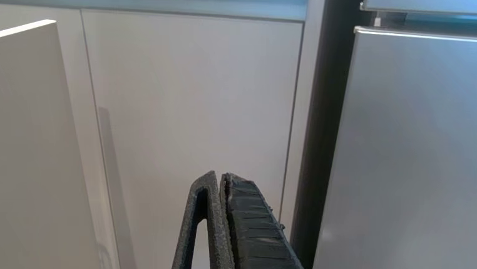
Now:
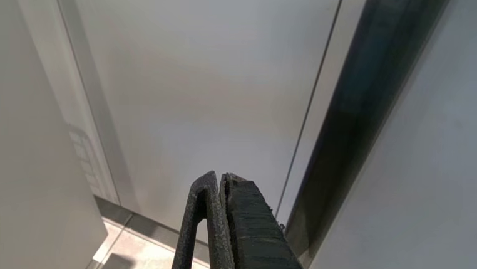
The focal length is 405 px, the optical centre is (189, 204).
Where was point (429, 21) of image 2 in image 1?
[333, 141]
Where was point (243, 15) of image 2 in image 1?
[227, 151]
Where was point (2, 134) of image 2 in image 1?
[51, 232]
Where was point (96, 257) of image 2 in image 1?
out of view
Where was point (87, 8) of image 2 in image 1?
[121, 151]
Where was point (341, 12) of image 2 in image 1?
[289, 146]
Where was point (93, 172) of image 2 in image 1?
out of view
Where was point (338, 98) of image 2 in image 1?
[298, 207]
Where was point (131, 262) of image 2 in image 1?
out of view
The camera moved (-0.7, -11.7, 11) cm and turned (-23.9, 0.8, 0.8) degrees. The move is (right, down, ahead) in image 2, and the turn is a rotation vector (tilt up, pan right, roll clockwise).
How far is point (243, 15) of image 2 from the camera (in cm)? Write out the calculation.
Same point in image 1: (227, 151)
Lens distortion: small
With the camera's turn undone = (227, 151) rotated by (23.9, -0.8, -0.8) degrees = (225, -43)
Shift in y = -43 − 15 = -58 px
Pixels from centre = -43 − 204 = -247 px
Depth = (focal length × move down − pixels from centre × move ahead) ÷ shift = (405 × (-11.7) − (-247) × 11) ÷ (-58) = (-4738.5 − (-2717)) ÷ (-58) = -2021.5 ÷ (-58) = 34.9 cm
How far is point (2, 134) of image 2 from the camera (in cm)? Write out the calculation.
Same point in image 1: (51, 232)
Lens distortion: small
With the camera's turn undone = (51, 232) rotated by (23.9, -0.8, -0.8) degrees = (35, 59)
Shift in y = 59 − 134 = -75 px
Pixels from centre = 59 − 204 = -145 px
Depth = (focal length × move down − pixels from centre × move ahead) ÷ shift = (405 × (-11.7) − (-145) × 11) ÷ (-75) = (-4738.5 − (-1595)) ÷ (-75) = -3143.5 ÷ (-75) = 41.9 cm
